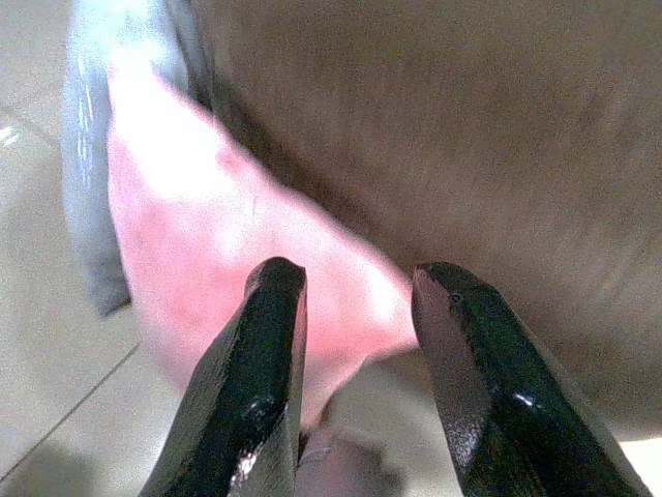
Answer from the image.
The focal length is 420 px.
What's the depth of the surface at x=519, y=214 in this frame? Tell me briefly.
Roughly 227mm.
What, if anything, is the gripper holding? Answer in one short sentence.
The gripper doesn't appear to be holding anything.
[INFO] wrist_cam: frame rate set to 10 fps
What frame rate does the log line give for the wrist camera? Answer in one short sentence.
The log gives a frame rate of 10 fps.
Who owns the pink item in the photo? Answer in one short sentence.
I can't tell from the photo who owns it.
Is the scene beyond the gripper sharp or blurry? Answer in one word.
Blurry
